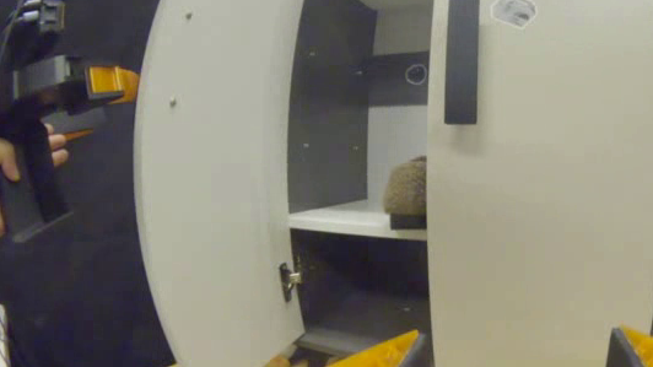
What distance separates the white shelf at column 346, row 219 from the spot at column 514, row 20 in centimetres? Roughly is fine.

The spot at column 514, row 20 lies at a distance from the white shelf at column 346, row 219 of about 35 cm.

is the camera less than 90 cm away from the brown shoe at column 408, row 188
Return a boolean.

true

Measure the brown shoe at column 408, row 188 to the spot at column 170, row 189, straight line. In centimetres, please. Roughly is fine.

The brown shoe at column 408, row 188 and the spot at column 170, row 189 are 26 cm apart.

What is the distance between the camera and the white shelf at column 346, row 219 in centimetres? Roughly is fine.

From the lens, the white shelf at column 346, row 219 is about 53 cm away.

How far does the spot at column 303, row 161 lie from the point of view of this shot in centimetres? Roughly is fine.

Looking through the camera, the spot at column 303, row 161 is about 60 cm away.

